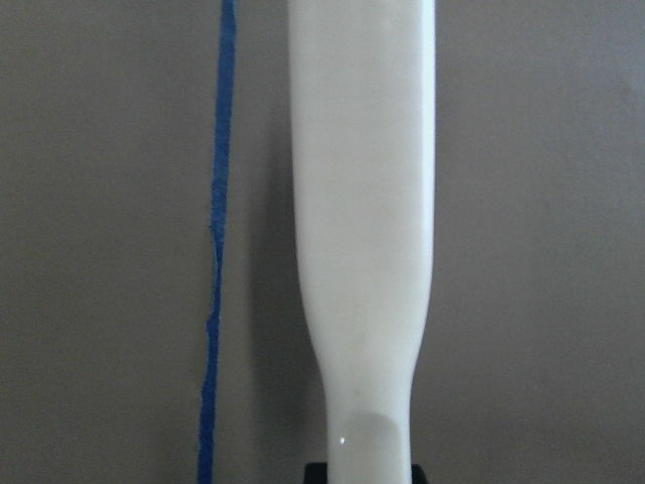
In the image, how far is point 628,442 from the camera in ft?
1.09

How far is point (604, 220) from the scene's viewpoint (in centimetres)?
30.5

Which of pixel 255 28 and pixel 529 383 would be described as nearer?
pixel 255 28

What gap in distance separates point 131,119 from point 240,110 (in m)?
0.07

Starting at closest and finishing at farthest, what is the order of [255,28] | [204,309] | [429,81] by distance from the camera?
[429,81]
[255,28]
[204,309]

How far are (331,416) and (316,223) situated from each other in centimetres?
6.1

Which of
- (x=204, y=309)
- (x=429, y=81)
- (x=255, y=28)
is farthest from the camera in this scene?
(x=204, y=309)

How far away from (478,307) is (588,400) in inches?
4.22

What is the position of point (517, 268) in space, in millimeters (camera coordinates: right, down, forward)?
(128, 19, 308)

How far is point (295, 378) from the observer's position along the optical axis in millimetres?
314

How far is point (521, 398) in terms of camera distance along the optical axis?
32.3 cm

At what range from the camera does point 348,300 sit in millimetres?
138

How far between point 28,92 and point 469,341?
0.32 m

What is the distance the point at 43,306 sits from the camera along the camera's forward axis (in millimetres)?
299

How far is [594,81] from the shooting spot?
29.0 cm

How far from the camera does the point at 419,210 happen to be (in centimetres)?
13.8

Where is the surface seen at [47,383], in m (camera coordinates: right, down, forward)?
(-0.183, 0.095, 0.308)

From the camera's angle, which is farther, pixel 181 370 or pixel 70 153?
pixel 181 370

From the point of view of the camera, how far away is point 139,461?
0.32 m

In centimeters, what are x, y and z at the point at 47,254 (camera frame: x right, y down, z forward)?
(-17.4, 0.9, 29.4)

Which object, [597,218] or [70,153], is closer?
[70,153]

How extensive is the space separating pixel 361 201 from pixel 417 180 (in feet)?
0.06

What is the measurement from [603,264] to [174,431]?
309mm
